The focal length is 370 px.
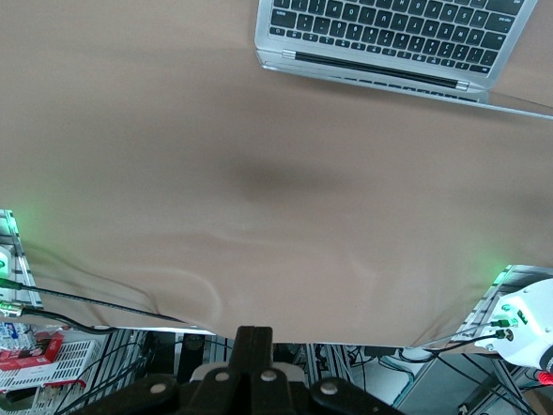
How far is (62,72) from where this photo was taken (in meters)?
0.417

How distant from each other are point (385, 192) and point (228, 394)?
478 mm

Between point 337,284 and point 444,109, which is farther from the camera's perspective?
point 337,284

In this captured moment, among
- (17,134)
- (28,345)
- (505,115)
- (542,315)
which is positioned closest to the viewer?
(17,134)

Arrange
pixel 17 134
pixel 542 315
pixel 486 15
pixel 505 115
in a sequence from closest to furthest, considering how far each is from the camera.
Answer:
pixel 486 15
pixel 17 134
pixel 505 115
pixel 542 315

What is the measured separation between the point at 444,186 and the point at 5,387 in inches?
74.75

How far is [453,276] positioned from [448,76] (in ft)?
1.246

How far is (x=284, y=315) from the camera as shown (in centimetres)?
68.7

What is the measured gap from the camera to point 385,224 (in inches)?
22.81

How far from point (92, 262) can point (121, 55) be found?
0.335 m

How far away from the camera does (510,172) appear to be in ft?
1.774

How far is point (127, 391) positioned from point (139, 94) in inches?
15.73

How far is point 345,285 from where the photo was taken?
653 mm

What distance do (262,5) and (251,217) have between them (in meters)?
0.285

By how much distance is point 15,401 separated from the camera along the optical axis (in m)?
1.575

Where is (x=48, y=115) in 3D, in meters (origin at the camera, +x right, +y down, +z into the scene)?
(-0.280, -0.112, 0.445)

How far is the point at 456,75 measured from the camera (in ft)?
1.459

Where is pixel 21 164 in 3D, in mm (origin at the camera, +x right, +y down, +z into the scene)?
(-339, -57, 479)

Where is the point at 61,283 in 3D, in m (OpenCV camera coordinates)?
(-0.361, 0.127, 0.605)

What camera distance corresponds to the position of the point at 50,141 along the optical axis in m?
0.463

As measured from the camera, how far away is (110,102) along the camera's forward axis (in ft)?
1.446

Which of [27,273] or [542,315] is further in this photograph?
[542,315]

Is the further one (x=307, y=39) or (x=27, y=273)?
(x=27, y=273)
